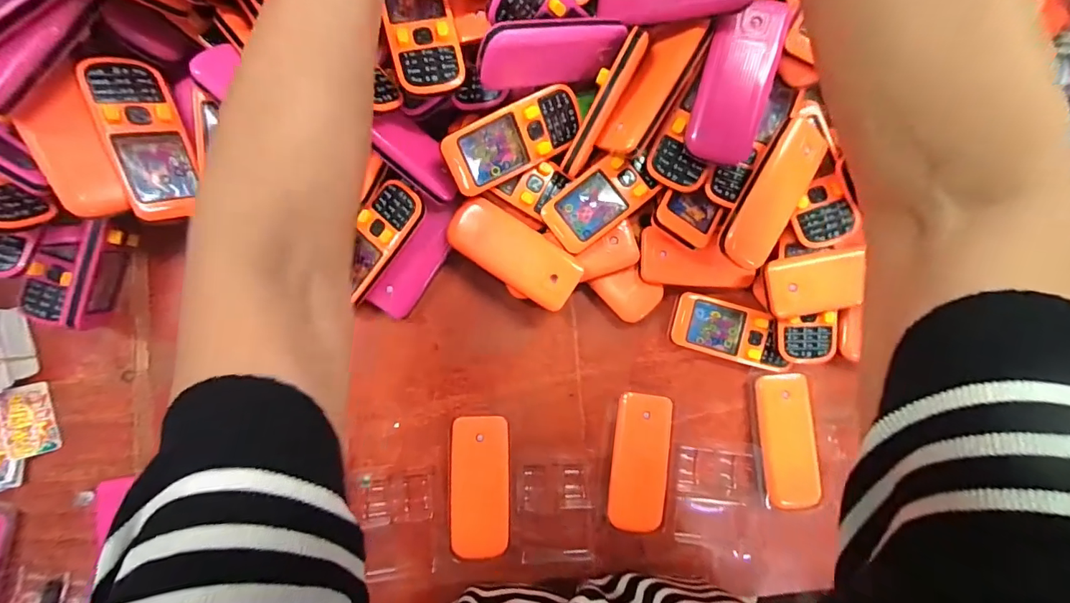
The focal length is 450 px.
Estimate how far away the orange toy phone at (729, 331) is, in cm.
37.2
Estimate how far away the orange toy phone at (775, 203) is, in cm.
32.0
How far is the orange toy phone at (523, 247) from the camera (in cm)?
33.8
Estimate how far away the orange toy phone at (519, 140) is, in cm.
32.7
